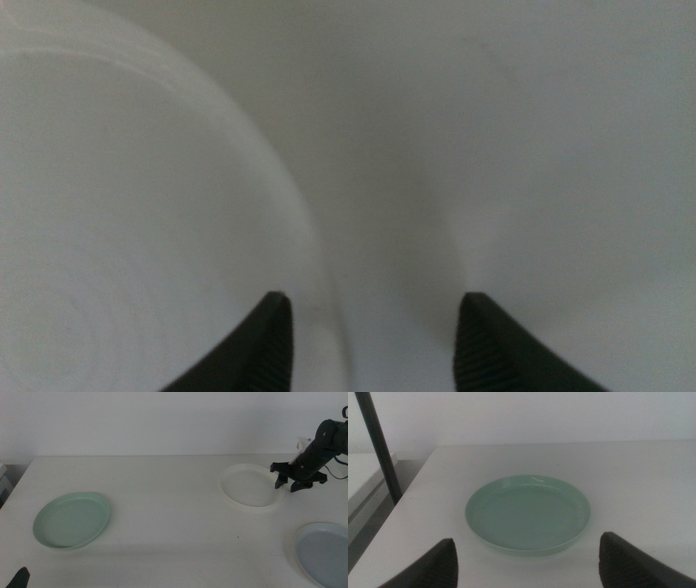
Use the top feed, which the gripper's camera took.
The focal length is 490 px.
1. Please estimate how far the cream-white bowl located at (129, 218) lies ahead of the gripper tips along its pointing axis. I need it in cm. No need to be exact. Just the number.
3
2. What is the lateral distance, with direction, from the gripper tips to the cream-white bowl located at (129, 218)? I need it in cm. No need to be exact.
left by 7
